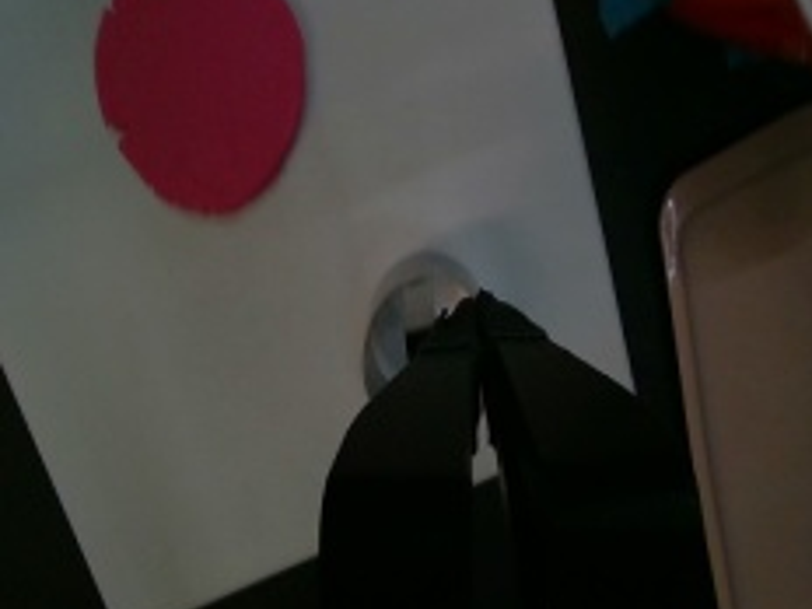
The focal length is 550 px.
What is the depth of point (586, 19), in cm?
23.4
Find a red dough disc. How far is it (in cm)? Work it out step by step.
Location: (201, 82)
Endpoints: (96, 82), (302, 82)
Apparent span = 302 − 96 = 206 px
True span ≈ 8.5 cm
Depth = focal length × true span / apparent span = 550 × 8.5 / 206 = 22.7 cm
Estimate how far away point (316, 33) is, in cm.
22.9
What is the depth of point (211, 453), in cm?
25.0
